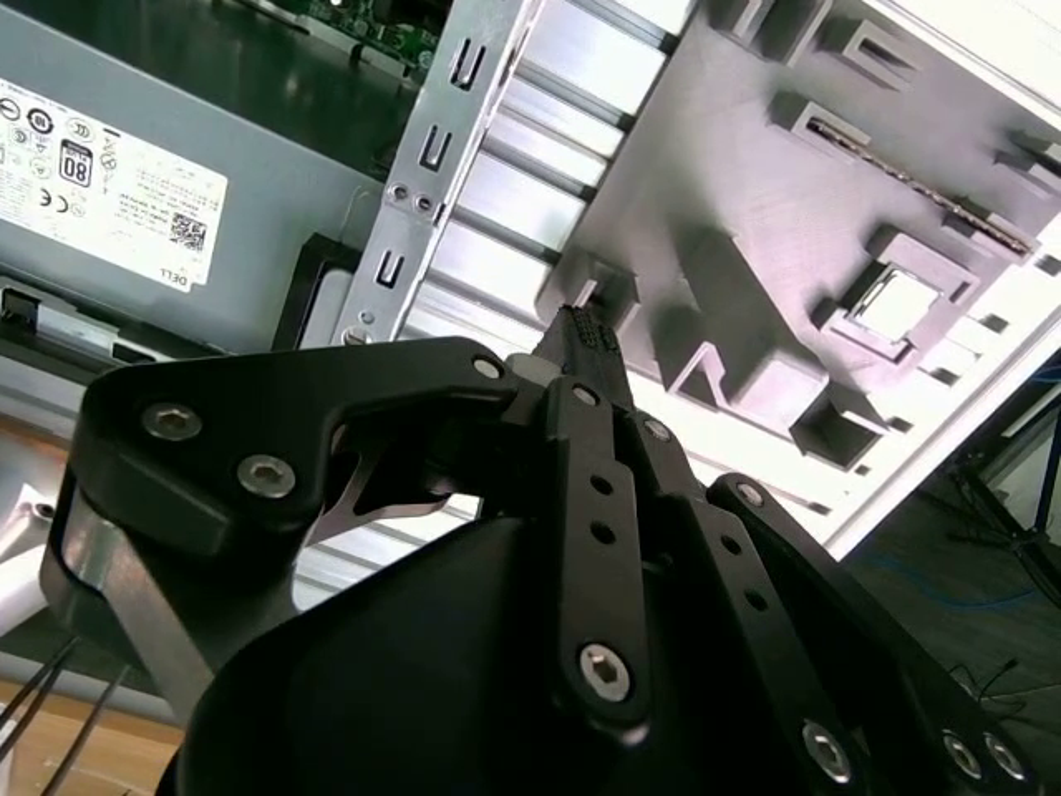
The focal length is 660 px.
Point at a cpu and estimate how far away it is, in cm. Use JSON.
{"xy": [894, 309], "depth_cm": 35.5}
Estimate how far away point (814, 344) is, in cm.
38.2
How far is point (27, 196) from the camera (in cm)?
19.5
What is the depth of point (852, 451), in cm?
38.1
